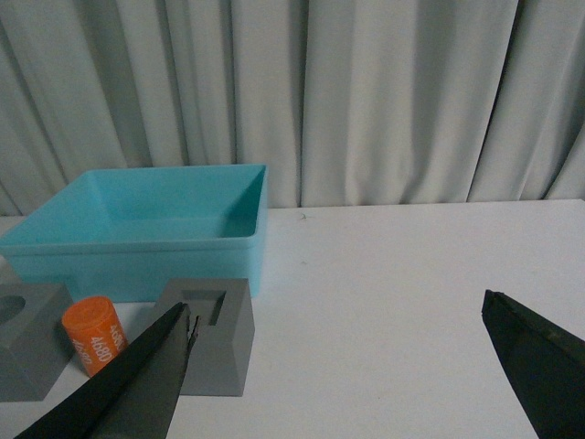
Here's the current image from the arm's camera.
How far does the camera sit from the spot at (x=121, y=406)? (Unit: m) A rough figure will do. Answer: 0.07 m
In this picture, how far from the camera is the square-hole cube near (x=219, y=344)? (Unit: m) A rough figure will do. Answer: 0.32 m
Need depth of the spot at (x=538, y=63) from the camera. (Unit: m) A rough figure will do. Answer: 0.54 m
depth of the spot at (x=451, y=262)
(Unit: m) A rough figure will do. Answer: 0.55 m
